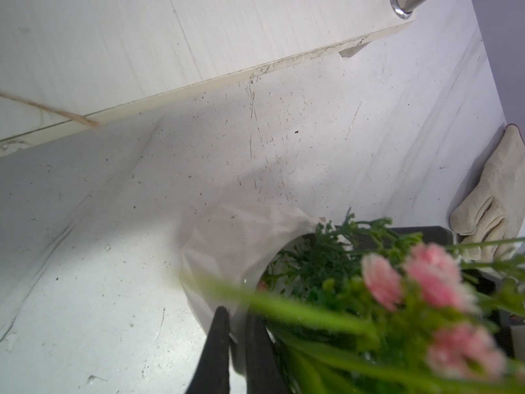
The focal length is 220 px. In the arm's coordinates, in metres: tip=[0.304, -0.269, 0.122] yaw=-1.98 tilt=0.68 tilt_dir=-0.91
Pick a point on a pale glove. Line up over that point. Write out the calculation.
Pale glove: at (487, 218)
Where the gripper would land: (241, 319)
Error right in the image ~ 0.415 m
Error up in the image ~ 0.041 m
Image right, in the arm's axes = (cos(yaw), sin(yaw)) = (cos(-1.98), sin(-1.98)) = (-0.398, -0.917)
Image up, in the arm's axes = (-sin(yaw), cos(yaw)) = (0.917, -0.398)
Move = error right * image right + error up * image up = 0.415 * (-0.398, -0.917) + 0.041 * (0.917, -0.398) = (-0.128, -0.397) m
Goal = tip + move = (0.304, -0.269) + (-0.128, -0.397) = (0.176, -0.666) m
Distance to move = sqrt((-0.128)**2 + (-0.397)**2) = 0.417 m
Lined up already (within 0.02 m)? 0.417 >= 0.02, so no
